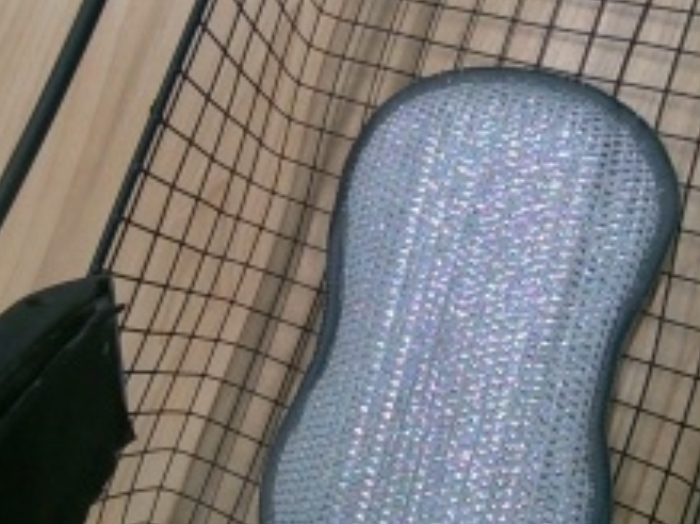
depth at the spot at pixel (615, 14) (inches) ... 9
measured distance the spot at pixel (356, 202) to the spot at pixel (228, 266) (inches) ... 2
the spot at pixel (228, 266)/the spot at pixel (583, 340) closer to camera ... spot at pixel (583, 340)
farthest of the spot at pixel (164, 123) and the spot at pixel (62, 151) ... spot at pixel (62, 151)
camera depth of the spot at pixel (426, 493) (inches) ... 7
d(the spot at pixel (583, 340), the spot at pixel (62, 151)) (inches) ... 8
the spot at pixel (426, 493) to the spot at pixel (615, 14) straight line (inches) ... 6
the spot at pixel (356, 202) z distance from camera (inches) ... 8
